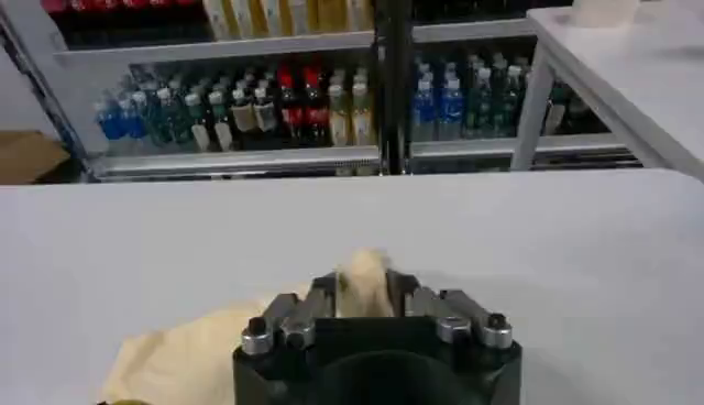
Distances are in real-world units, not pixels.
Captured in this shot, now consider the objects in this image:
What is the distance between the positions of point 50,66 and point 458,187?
124.9 centimetres

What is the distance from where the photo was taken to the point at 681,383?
6.31 inches

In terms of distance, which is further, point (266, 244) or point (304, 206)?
point (304, 206)

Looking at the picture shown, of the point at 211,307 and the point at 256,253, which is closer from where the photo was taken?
the point at 211,307

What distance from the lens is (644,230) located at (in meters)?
0.227

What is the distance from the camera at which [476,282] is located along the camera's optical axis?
20.6 cm

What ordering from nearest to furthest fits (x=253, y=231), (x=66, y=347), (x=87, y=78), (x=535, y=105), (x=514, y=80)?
(x=66, y=347) < (x=253, y=231) < (x=535, y=105) < (x=514, y=80) < (x=87, y=78)

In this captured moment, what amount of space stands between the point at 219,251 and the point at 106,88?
3.906ft

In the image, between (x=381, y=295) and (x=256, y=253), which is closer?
(x=381, y=295)

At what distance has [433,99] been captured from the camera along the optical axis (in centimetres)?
104.8

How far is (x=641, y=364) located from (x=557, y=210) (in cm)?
10.5

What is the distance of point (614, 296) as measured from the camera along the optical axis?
0.194 m

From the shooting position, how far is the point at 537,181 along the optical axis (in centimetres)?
26.8

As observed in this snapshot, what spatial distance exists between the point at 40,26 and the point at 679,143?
137.7 cm

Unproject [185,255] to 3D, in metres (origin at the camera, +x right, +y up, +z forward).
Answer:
(-0.110, -0.030, 0.234)

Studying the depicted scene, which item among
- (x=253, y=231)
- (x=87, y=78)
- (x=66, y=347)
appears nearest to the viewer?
(x=66, y=347)

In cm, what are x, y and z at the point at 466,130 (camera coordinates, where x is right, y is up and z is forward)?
(32.9, 23.5, 108.1)

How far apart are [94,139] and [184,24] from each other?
513 millimetres

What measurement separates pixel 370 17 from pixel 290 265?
867 millimetres

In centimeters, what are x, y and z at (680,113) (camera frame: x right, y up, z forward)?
(31.5, 9.3, 35.0)

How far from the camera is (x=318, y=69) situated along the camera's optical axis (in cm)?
104.2

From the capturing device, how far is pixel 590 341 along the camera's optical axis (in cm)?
17.7

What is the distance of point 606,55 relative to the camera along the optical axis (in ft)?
1.568
